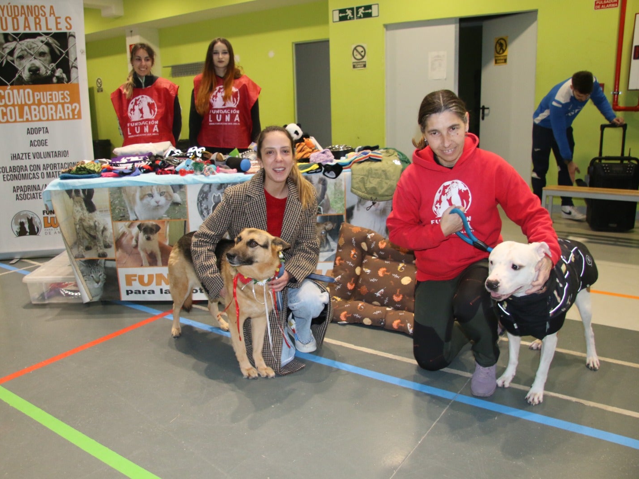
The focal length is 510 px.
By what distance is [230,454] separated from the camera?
76.2 inches

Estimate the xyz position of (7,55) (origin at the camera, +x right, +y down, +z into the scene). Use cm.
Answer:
(-284, -167, 455)

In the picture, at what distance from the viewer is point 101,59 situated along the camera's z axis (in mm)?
11614

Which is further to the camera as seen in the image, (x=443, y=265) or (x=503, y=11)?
(x=503, y=11)

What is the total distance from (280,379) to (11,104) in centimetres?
391

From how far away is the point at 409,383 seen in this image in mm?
2425

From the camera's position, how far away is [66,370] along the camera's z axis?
262cm

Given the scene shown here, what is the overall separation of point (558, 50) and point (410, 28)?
6.37ft

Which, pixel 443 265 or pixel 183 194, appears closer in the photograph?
pixel 443 265

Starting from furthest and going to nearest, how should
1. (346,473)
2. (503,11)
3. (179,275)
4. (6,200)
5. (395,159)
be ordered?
(503,11)
(6,200)
(395,159)
(179,275)
(346,473)

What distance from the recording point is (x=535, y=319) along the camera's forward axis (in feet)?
6.60

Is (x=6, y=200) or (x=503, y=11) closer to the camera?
(x=6, y=200)

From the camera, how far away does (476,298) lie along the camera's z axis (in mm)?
2182

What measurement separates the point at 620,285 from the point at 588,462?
2.27m

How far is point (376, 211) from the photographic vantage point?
11.7ft

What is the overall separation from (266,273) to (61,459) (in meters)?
1.12

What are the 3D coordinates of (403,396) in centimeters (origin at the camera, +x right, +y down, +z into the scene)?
(38, 72, 231)

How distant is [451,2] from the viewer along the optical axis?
6537 millimetres

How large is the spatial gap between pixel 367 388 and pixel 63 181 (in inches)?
96.5

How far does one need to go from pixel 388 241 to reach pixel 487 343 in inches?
45.2

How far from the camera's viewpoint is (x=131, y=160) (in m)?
3.67

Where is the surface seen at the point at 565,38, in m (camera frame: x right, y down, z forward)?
(2.86, -2.34, 5.95)

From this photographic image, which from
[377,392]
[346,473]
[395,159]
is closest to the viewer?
[346,473]
